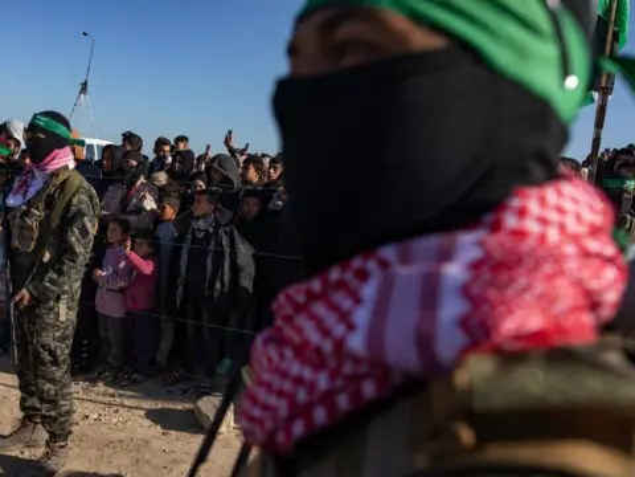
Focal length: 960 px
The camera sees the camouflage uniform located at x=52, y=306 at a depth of 480.1 cm.
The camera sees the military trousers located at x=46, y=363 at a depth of 482.9 cm.
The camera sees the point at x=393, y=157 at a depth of 215.8 cm.
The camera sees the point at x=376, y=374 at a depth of 213.4 cm.
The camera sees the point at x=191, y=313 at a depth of 617.8 cm.
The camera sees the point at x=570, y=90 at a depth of 218.8 cm.
